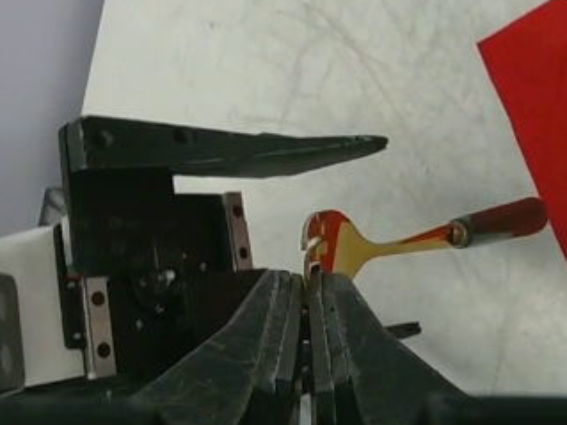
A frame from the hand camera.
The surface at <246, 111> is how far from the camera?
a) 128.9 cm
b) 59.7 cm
b)

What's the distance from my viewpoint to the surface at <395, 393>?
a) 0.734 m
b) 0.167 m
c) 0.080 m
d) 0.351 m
c)

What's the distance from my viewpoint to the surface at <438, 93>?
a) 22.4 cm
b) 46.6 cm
b)

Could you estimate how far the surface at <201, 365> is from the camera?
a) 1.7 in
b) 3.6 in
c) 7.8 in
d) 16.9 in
b)

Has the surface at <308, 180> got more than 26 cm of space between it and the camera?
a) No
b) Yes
b)

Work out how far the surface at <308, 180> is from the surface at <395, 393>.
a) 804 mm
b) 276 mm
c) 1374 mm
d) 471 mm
d)

